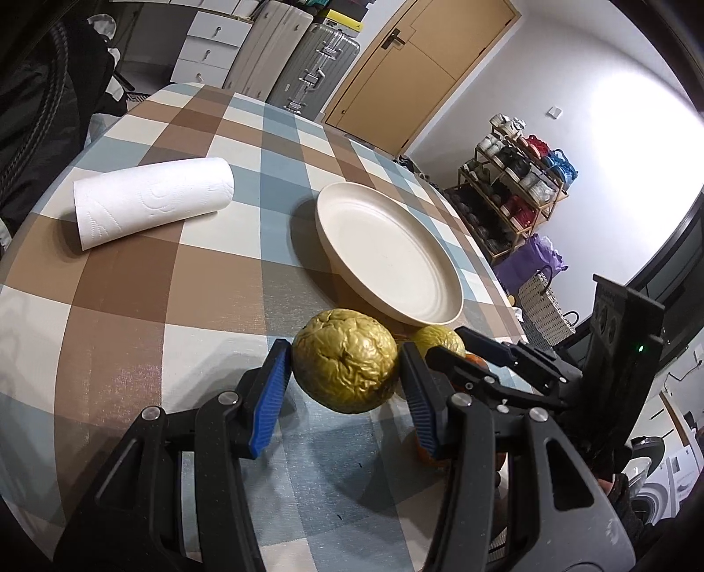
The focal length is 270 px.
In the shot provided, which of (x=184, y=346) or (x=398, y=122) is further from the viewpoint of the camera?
(x=398, y=122)

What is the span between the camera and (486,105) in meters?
2.14

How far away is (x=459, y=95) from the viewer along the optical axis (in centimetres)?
243.0

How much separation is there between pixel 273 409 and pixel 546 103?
290.7 centimetres

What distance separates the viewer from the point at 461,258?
1.722ft

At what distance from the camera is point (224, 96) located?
42.6cm

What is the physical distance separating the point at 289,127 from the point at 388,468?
553 mm

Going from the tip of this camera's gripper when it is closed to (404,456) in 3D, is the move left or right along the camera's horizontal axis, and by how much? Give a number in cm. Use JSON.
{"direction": "right", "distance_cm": 5.0}

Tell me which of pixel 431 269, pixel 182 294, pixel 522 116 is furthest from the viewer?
pixel 522 116

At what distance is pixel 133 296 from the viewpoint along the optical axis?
0.479ft

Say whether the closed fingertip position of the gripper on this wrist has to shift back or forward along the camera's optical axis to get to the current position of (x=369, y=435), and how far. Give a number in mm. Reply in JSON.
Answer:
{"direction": "forward", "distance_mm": 52}

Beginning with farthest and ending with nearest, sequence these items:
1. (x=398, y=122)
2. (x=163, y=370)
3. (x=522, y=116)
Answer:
1. (x=398, y=122)
2. (x=522, y=116)
3. (x=163, y=370)

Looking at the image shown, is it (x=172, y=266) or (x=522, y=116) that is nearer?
(x=172, y=266)

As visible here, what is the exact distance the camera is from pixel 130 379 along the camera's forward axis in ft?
0.38

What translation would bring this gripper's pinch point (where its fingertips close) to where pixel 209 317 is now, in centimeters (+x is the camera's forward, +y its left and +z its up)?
(4.3, 9.6, 0.6)

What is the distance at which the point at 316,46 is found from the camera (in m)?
1.38

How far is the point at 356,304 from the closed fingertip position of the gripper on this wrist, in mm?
137

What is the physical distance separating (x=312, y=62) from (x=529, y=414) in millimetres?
2143

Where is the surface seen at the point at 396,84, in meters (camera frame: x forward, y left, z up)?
(2.254, -0.535, 2.000)

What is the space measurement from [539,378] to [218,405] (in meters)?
0.22

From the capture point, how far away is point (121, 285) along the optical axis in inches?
5.67

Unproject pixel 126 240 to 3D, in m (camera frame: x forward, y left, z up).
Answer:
(0.164, 0.175, 0.030)

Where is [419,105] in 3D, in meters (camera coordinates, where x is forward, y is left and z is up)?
(2.496, -0.841, 1.920)

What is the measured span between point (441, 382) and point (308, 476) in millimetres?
118

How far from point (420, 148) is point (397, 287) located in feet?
10.35

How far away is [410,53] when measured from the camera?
1944mm

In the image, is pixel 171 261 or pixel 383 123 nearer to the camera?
pixel 171 261
